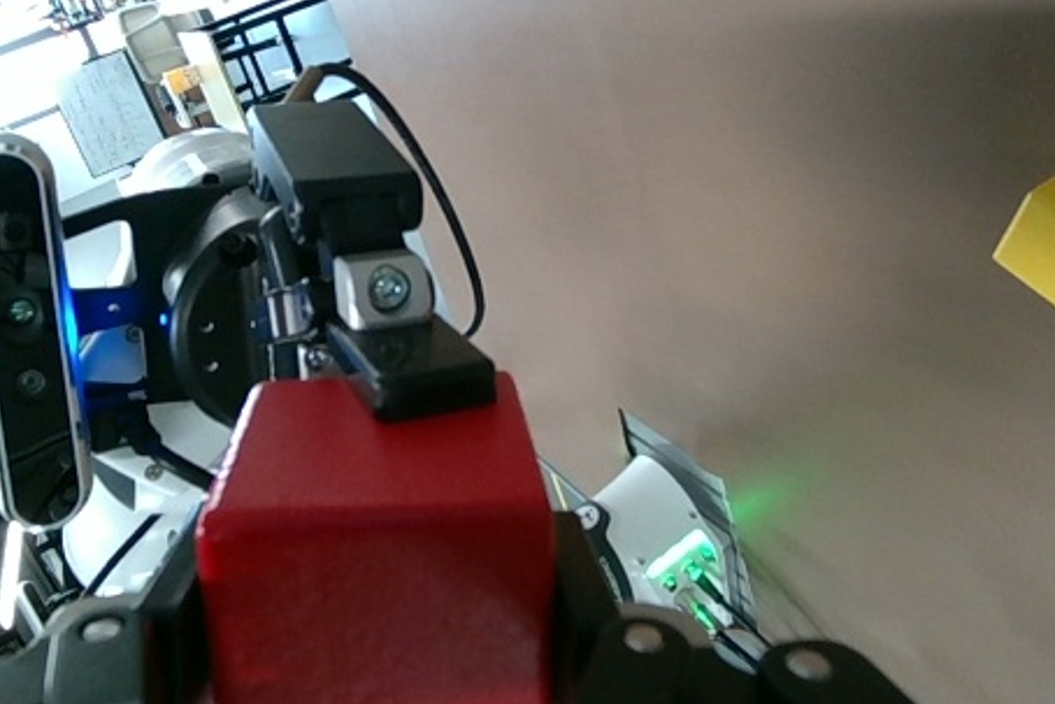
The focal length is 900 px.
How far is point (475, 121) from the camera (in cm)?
110.7
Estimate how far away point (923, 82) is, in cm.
48.7
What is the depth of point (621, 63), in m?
0.749
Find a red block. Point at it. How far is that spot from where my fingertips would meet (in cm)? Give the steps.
Where the fingertips would meet: pixel (397, 554), depth ≈ 16.4 cm
Red block: pixel (375, 558), depth ≈ 11.9 cm
Forward = object depth − fingertip depth = 11.9 − 16.4 = -4.5 cm
Right of the fingertips ≈ 0.0 cm
Down from the fingertips ≈ -1.6 cm
Distance = √(forward² + right² + down²) = √((-4.5)² + 0.0² + (-1.6)²) = 4.8 cm
